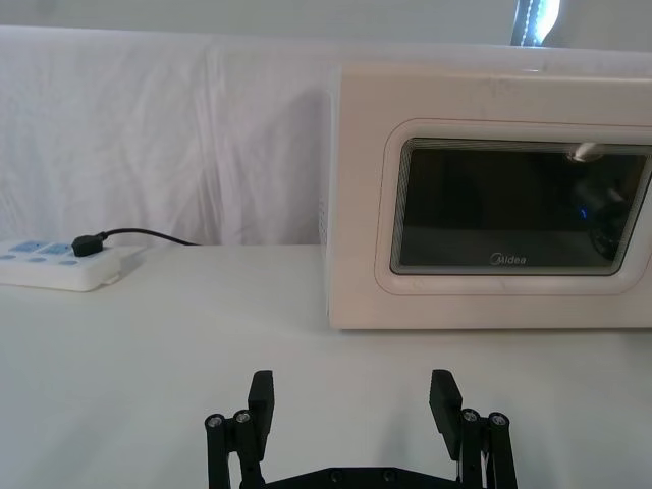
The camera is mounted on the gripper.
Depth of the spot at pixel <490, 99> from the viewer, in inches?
About 12.6 in.
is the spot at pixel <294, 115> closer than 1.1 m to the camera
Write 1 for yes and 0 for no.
1
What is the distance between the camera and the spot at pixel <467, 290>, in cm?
Around 39.3 cm.
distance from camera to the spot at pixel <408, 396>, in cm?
The spot at pixel <408, 396> sits about 32.7 cm away.
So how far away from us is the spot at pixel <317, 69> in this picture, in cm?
About 60.3 cm.
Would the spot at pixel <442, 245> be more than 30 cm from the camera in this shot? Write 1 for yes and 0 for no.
1
